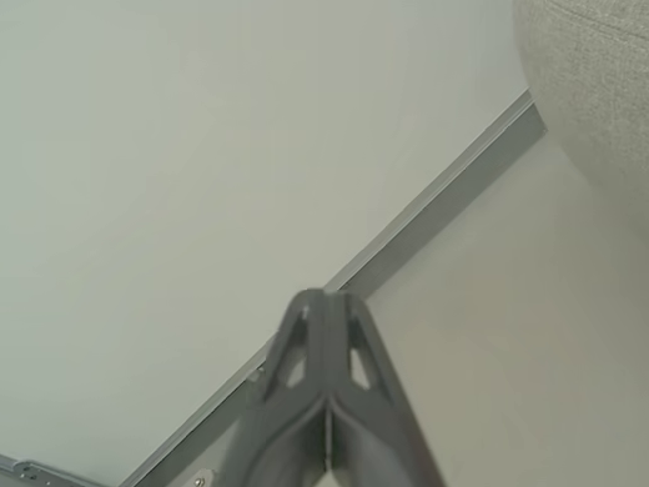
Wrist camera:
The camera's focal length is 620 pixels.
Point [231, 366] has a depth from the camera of 34 in.
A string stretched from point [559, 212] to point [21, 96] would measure 23 in.
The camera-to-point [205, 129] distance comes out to 26 in.
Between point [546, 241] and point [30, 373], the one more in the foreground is point [546, 241].
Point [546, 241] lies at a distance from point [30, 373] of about 26 in.
